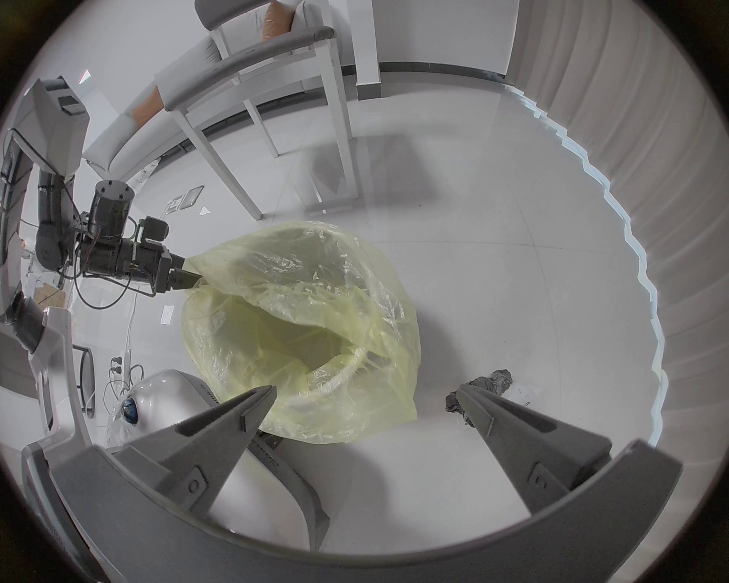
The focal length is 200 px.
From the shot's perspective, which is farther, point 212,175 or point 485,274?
point 212,175

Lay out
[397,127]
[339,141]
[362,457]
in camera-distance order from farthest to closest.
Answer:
[397,127] > [339,141] > [362,457]

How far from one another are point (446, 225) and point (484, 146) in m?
0.52

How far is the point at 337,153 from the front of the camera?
0.68 m

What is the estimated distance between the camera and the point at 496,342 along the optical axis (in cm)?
38.6

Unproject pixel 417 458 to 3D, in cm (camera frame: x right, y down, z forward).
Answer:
(11.1, 34.8, 32.8)

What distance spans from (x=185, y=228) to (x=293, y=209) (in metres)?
0.57

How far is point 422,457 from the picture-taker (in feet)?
1.07

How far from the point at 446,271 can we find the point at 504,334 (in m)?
0.20

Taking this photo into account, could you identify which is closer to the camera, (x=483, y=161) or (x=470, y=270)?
(x=470, y=270)

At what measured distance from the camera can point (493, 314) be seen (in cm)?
40.7

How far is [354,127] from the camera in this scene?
73.7cm

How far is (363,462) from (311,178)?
842 millimetres

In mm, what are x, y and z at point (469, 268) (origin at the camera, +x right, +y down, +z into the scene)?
(262, -58, 452)

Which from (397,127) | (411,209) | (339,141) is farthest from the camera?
(397,127)

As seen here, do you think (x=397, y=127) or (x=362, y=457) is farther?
(x=397, y=127)

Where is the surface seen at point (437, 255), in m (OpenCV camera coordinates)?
(0.183, -0.090, 0.473)

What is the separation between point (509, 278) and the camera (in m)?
0.43

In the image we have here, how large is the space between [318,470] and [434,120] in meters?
1.32

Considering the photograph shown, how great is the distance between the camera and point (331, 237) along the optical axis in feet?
0.69

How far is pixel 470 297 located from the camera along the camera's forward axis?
1.406ft

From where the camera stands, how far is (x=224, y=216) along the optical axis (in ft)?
2.08

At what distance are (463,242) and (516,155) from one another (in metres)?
0.59
